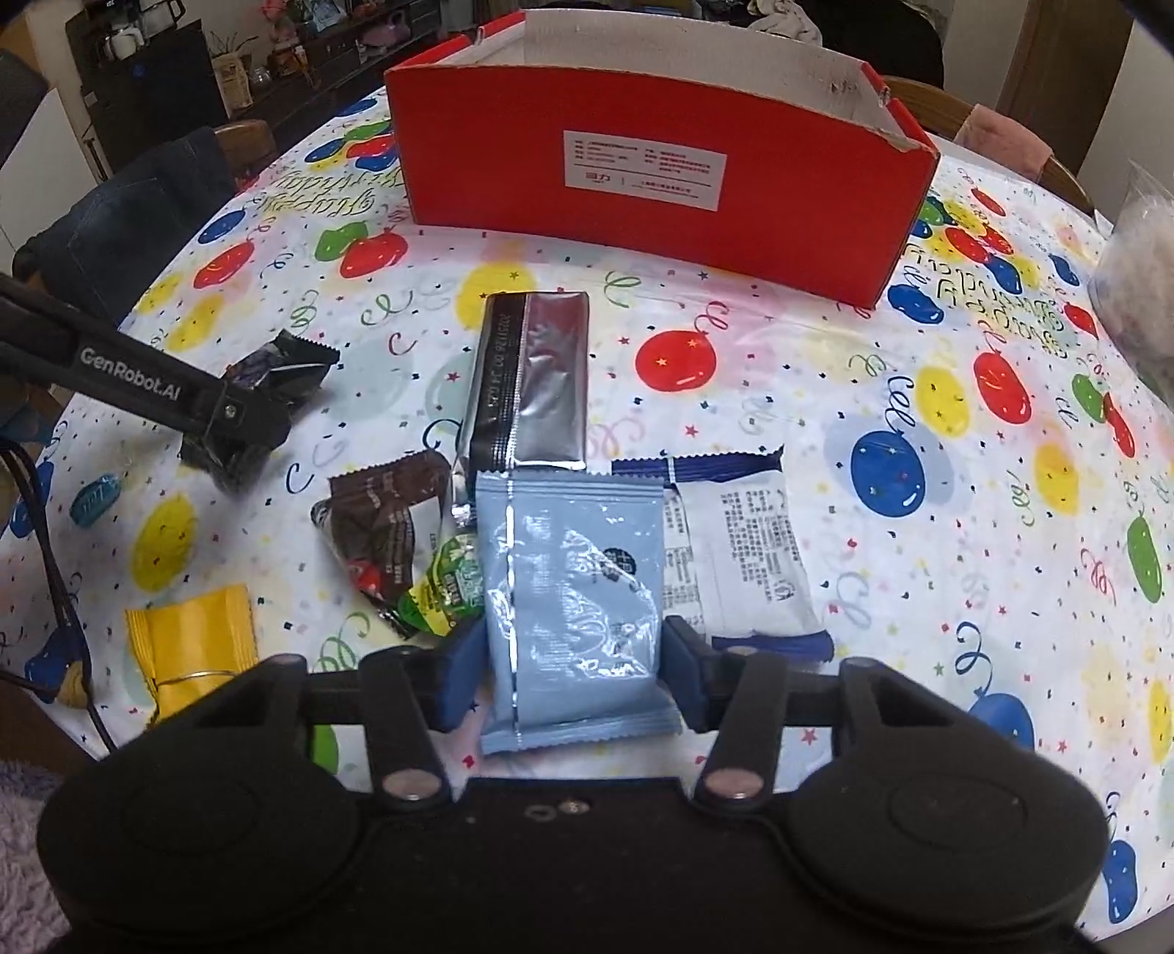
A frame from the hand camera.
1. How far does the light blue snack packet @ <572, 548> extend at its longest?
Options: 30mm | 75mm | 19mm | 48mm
75mm
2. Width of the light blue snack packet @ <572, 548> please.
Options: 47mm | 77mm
47mm
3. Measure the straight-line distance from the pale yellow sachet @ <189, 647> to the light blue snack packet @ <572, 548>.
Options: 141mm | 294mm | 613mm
141mm
